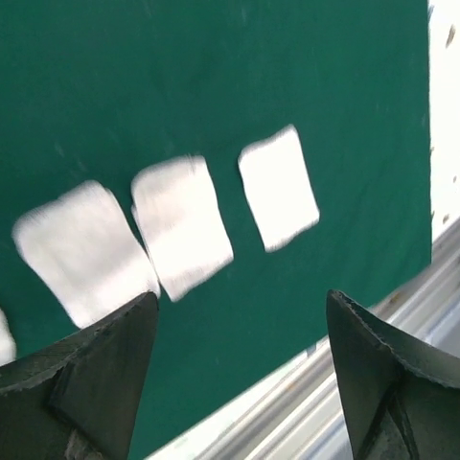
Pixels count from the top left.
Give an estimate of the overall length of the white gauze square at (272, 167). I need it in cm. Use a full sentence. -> The maximum extent of the white gauze square at (272, 167) is roughly 7.1 centimetres.
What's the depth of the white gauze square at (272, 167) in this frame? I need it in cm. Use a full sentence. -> The estimated depth of the white gauze square at (272, 167) from the camera is 24.0 centimetres.
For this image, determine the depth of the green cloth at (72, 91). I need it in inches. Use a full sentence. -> The distance between the lens and the green cloth at (72, 91) is 6.7 inches.
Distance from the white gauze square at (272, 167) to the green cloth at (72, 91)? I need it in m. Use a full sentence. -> The green cloth at (72, 91) and the white gauze square at (272, 167) sit about 0.119 metres from each other.
